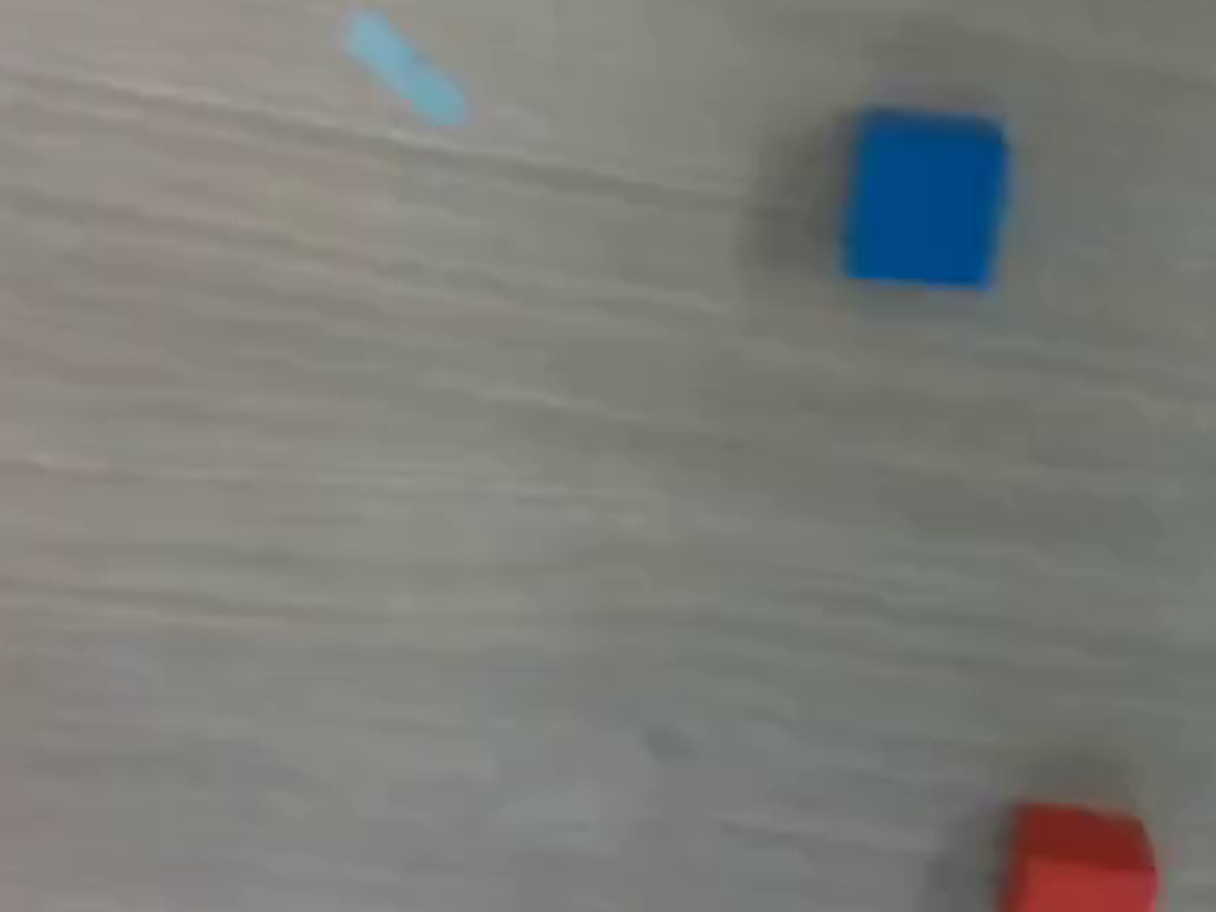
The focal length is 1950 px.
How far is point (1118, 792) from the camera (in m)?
0.395
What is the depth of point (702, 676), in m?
0.386
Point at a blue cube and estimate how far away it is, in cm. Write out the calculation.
Pixel: (926, 168)
Opposite edges: (918, 282), (935, 113)
Size in pixels = √((935 − 918)² + (282 − 113)²) = 170 px
Physical size ≈ 2.9 cm
Distance = focal length × physical size ÷ size in pixels = 1950 × 2.9 ÷ 170 = 33.3 cm
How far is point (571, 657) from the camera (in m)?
0.384
